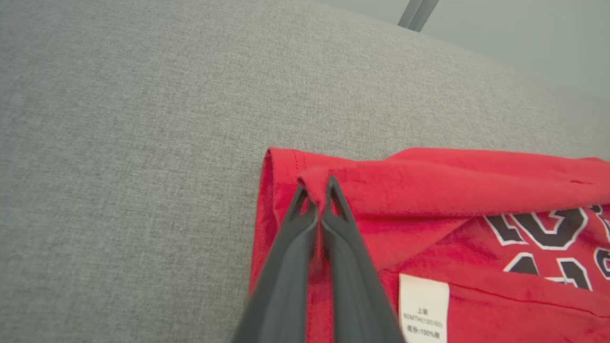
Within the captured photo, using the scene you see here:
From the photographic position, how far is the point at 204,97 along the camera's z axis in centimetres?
16.3

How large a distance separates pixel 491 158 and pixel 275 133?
15.1cm

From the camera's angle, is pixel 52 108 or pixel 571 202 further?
pixel 571 202

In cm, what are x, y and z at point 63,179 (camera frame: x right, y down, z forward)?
(-11.1, 0.4, 11.8)

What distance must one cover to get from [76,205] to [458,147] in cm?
23.7

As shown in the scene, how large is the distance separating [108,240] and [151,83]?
9.7 centimetres

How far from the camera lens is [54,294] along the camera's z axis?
0.10 metres

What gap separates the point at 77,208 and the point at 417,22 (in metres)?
0.71

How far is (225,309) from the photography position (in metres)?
0.11

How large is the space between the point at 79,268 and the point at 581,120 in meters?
0.48

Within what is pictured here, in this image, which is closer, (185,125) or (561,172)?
(185,125)

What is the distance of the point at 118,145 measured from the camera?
13.3 cm

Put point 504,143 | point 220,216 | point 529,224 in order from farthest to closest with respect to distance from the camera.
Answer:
point 504,143 > point 529,224 > point 220,216

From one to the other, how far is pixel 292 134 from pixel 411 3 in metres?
0.59

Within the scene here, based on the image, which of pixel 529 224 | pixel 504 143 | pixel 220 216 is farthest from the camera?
pixel 504 143

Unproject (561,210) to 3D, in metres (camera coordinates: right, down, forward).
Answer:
(0.186, 0.028, 0.176)

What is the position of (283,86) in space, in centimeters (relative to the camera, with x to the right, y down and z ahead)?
(-1.5, -6.1, 18.6)

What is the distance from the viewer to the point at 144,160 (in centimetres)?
13.2

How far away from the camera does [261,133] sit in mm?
158

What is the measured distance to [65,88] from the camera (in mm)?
143

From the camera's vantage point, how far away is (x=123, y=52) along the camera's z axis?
0.17 meters

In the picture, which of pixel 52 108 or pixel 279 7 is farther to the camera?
pixel 279 7

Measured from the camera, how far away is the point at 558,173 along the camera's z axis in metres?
0.19
